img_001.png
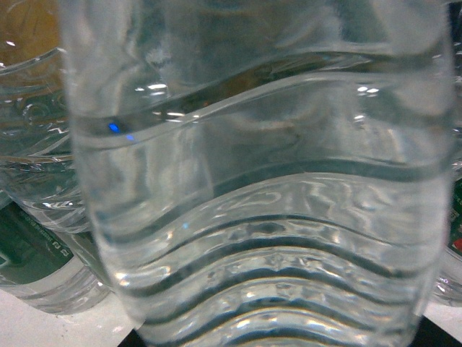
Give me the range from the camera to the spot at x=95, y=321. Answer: Roughly 8.6 inches.
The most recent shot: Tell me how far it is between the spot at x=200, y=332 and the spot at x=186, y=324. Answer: I'd say 0.2 inches.
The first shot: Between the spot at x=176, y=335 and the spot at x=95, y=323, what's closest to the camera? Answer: The spot at x=176, y=335, by the look of it.
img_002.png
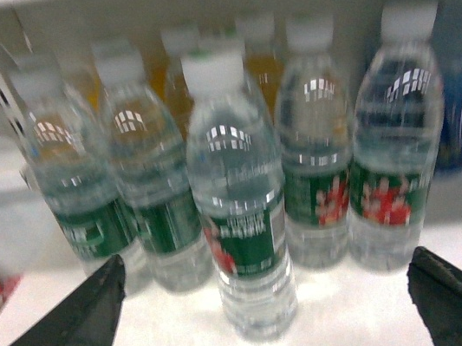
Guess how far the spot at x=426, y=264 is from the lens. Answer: That's 3.6 inches.
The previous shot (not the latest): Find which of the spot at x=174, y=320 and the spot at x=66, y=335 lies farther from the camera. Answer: The spot at x=66, y=335.
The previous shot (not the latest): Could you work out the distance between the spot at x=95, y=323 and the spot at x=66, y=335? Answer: Somewhere around 0.8 inches.
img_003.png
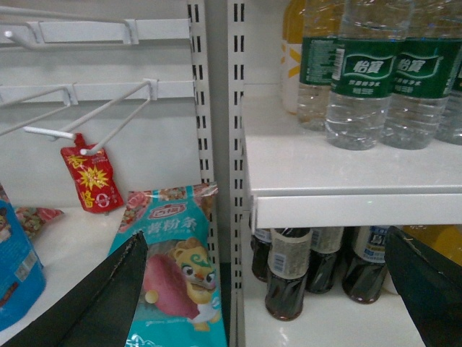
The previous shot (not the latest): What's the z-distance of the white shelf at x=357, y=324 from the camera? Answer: It's roughly 11.5 inches from the lens.
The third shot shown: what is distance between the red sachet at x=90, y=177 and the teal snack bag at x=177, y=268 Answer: Close to 12.3 inches.
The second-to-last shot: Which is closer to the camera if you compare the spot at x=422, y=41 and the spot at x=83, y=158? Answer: It's the spot at x=422, y=41.
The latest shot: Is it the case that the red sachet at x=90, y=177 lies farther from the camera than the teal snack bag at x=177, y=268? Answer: Yes
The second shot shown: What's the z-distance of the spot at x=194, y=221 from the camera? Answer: Looks like 11.6 inches.
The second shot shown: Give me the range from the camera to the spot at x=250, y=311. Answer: I'd estimate 10.2 inches.
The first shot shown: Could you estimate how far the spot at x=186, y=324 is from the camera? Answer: It's roughly 3.1 inches from the lens.
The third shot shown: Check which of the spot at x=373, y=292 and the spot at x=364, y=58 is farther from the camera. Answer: That's the spot at x=373, y=292.
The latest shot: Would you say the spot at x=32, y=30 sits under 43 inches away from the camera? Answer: Yes
